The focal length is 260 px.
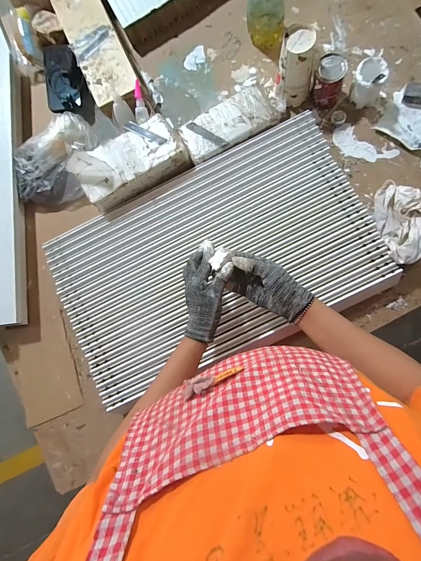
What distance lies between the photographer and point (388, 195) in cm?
52.1

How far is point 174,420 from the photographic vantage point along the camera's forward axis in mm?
248

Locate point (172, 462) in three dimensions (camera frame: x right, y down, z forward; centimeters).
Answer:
(-2.9, 14.3, 20.6)

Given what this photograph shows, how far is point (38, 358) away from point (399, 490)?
71.0 centimetres

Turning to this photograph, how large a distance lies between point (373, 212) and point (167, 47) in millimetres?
664

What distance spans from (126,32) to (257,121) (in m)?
0.434

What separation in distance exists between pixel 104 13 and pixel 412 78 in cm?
73.7

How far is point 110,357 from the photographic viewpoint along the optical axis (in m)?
0.574

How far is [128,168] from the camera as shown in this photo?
54.5cm

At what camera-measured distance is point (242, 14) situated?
0.655 meters

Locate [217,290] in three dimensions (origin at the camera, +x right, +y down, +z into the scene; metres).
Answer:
(0.014, 0.017, 0.429)

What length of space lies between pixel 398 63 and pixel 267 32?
31.4cm

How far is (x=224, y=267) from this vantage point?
431 millimetres

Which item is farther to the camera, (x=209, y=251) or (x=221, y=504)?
(x=209, y=251)

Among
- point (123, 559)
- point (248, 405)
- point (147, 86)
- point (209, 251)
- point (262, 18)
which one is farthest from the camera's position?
point (147, 86)

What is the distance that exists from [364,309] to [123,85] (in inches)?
28.96

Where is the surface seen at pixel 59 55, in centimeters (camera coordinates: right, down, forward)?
(-36.5, -55.3, 67.9)

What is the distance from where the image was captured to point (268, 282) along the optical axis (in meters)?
0.409

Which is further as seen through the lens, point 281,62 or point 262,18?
point 262,18

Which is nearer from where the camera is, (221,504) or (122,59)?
(221,504)

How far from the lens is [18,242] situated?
64.5 cm

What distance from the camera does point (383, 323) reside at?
0.516 metres

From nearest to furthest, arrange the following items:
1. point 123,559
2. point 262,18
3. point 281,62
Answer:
point 123,559
point 281,62
point 262,18
